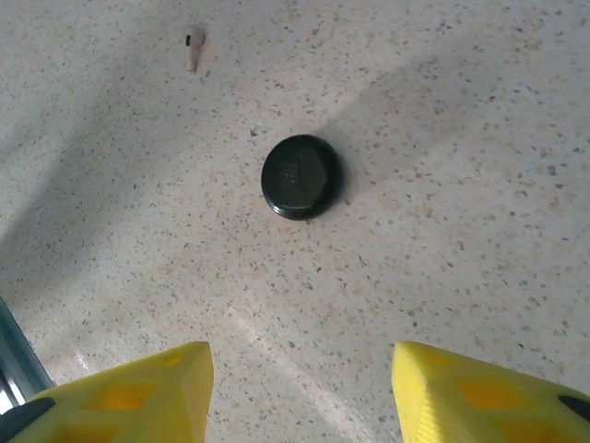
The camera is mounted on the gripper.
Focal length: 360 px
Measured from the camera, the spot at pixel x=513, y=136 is 17.1 centimeters away.
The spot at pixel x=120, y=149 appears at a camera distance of 29.8 centimeters.
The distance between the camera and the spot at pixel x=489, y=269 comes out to 17.2 centimeters.
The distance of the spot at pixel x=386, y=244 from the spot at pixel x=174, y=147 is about 17.4 centimeters.
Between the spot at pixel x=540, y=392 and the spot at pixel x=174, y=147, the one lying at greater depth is the spot at pixel x=174, y=147.
